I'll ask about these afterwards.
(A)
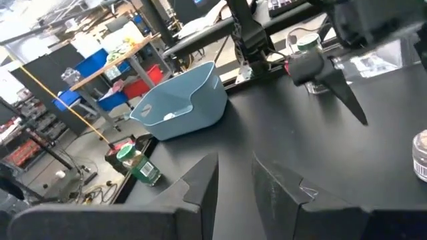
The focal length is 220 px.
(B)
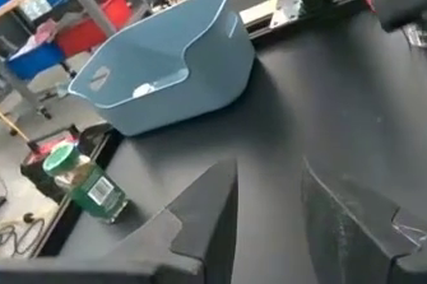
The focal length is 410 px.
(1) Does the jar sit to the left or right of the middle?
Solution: left
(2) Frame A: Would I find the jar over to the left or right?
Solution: left
